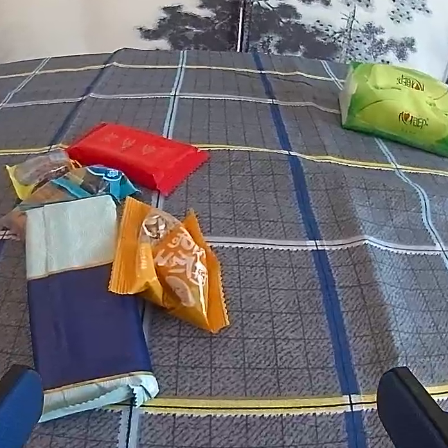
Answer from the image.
For a viewer looking at a mirror reflection of this photo, which item sits on the right-hand side, the red packet @ (155,161) or the green packet @ (405,106)?
(A) the red packet
(B) the green packet
Answer: A
Suppose a cable pulls the green packet @ (405,106) and the orange packet @ (166,262) toward the lens at the same speed. Does the orange packet @ (166,262) arrive first?
(A) yes
(B) no
Answer: A
A curtain drawn sideways across the camera's view hides the green packet @ (405,106) sooner than the red packet @ (155,161). Was it drawn from the right or left?
(A) left
(B) right
Answer: B
Were both items moved onto the same ray from the camera without changing their distances, which would be the occluder, the orange packet @ (166,262) or the green packet @ (405,106)?
(A) the green packet
(B) the orange packet
Answer: B
